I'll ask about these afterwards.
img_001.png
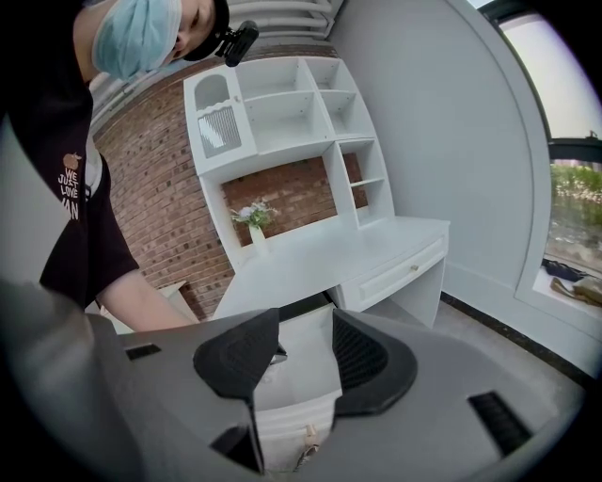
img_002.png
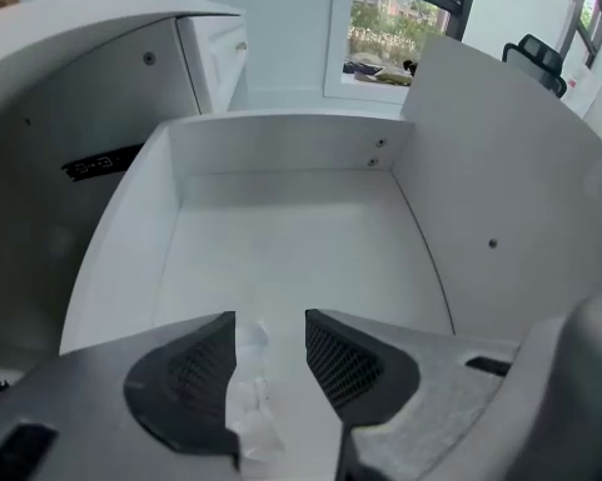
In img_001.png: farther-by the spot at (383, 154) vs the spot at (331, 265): 18.4 in
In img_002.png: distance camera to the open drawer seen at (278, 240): 7.8 in
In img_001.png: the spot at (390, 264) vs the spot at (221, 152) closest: the spot at (390, 264)
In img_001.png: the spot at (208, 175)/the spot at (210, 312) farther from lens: the spot at (210, 312)
